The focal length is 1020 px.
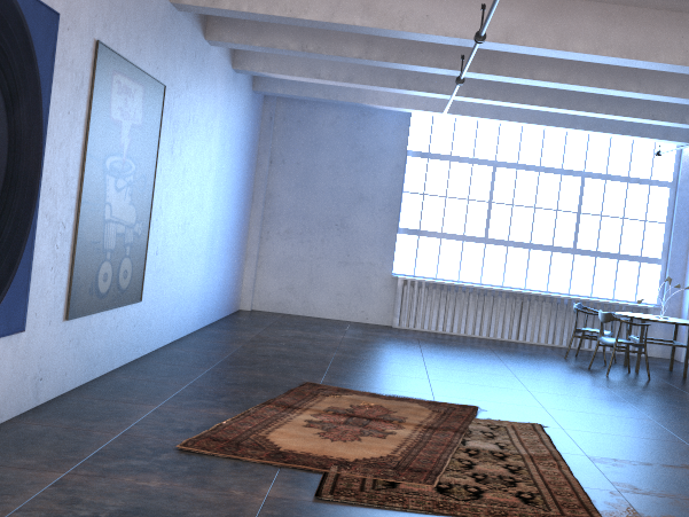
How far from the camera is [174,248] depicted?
37.3ft

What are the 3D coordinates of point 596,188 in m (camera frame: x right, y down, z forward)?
(4.30, -1.19, 17.08)

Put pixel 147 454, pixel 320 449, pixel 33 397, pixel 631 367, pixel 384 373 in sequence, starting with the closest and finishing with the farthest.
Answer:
pixel 147 454
pixel 320 449
pixel 33 397
pixel 384 373
pixel 631 367

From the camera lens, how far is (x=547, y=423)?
8.99m

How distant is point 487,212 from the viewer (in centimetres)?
1717

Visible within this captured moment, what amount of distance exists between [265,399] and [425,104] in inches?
312

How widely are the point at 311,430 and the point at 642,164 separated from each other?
11.4m

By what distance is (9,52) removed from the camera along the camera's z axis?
6.10m

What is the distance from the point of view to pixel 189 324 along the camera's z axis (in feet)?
41.9

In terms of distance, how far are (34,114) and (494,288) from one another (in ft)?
36.9

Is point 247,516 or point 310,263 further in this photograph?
point 310,263

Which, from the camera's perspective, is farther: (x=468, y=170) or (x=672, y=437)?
(x=468, y=170)

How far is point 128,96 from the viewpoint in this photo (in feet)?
28.7

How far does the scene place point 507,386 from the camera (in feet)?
36.6

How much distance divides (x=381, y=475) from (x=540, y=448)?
1.86 m

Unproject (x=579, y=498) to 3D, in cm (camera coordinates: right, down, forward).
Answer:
(146, 149, 623)

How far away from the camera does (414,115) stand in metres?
17.2

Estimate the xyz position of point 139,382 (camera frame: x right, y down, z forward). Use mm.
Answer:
(-1754, 1063, 8827)

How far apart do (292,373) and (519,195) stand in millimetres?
7942

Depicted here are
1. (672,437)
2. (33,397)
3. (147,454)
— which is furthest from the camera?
(672,437)

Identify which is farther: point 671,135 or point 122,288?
point 671,135

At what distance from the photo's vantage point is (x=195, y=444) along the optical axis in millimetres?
6564

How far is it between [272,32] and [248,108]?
382 centimetres
